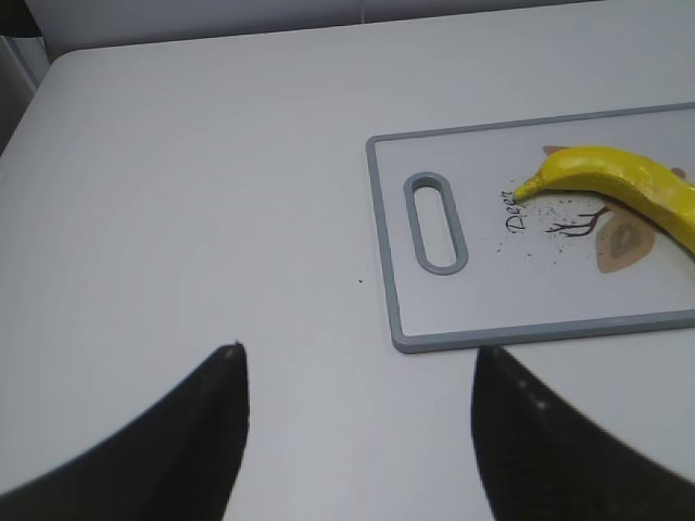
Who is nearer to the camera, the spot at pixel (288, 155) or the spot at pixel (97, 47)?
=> the spot at pixel (288, 155)
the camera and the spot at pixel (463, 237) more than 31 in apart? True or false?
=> false
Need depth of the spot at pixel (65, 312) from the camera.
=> ~15 in
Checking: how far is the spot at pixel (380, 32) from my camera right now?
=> ~24 in
